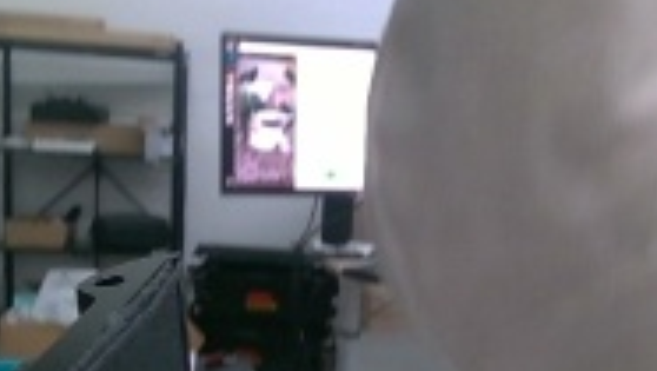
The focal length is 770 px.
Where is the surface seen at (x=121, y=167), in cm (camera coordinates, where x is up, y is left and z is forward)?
(6.4, 85.5, 328.5)

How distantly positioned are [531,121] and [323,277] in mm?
2737

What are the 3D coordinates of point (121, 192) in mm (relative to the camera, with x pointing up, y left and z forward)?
(-39, 859, 3290)

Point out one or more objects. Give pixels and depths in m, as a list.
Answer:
- monitor (294,114): 1.832 m

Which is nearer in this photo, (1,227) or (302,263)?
(302,263)

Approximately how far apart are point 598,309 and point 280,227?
310.5 centimetres

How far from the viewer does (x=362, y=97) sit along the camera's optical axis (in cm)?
185.6

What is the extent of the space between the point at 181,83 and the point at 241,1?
1.311ft

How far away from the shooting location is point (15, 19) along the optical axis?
296.8 centimetres

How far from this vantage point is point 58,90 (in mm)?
3222

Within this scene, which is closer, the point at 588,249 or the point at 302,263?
the point at 588,249

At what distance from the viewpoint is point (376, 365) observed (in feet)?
6.402

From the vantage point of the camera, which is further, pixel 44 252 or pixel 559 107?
pixel 44 252

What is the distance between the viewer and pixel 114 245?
118.58 inches

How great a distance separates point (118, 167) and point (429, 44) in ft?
10.683

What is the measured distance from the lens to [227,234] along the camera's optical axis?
10.544 ft

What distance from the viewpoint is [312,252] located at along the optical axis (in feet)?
6.011

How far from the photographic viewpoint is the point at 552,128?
140 mm
